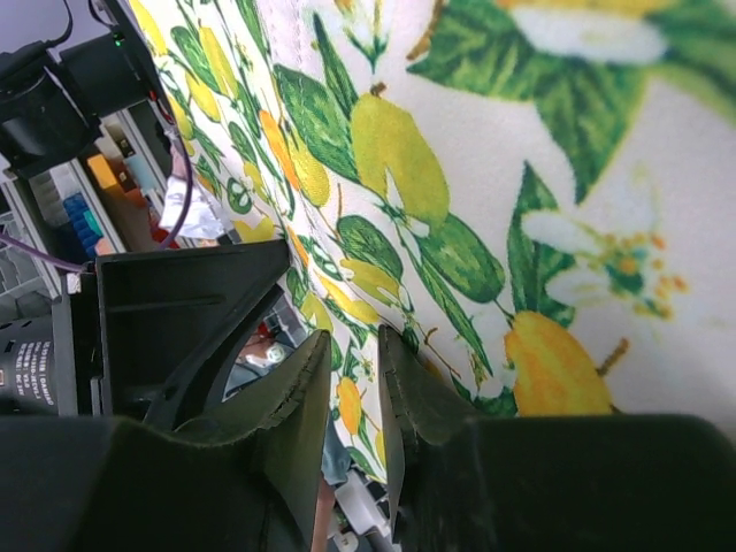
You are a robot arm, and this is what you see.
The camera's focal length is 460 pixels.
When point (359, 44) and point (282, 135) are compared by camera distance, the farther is point (282, 135).
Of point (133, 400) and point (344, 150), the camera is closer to point (344, 150).
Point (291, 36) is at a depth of 9.0 centimeters.
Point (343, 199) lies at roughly 11.5 centimeters from the camera.
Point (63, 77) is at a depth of 39.1 centimeters.
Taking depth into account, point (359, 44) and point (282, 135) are 6.2 centimeters apart.
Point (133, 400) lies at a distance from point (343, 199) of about 14.9 centimeters.
